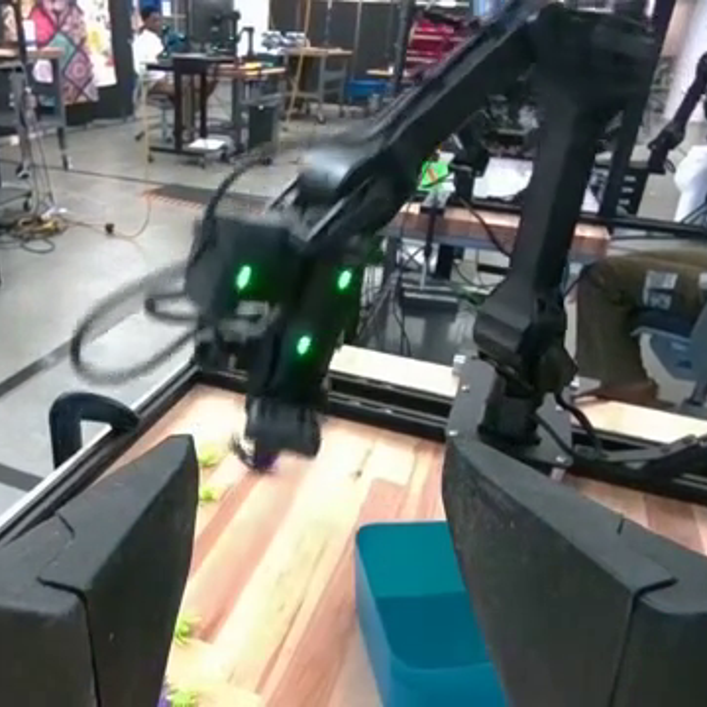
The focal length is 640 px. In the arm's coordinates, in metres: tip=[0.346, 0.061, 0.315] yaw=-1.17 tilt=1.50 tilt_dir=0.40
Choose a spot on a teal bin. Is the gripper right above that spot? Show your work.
Teal bin: pixel (415, 617)
Going straight down, the gripper lands: below the picture
Offset right in the picture ≈ 0.113 m
Offset up in the picture ≈ 0.270 m
Picture right, in the arm's axes = (cos(yaw), sin(yaw)) = (cos(-1.17), sin(-1.17)) = (0.390, -0.921)
Picture up, in the arm's axes = (-sin(yaw), cos(yaw)) = (0.921, 0.390)
Move = offset right · picture right + offset up · picture up = 0.113 · (0.390, -0.921) + 0.270 · (0.921, 0.390) = (0.293, 0.001) m
Target = tip + move = (0.346, 0.061) + (0.293, 0.001) = (0.639, 0.062) m
Length of the move = √(0.293² + 0.001²) = 0.293 m
Lined up (within 0.02 m)? 0.293 ≥ 0.02, so no
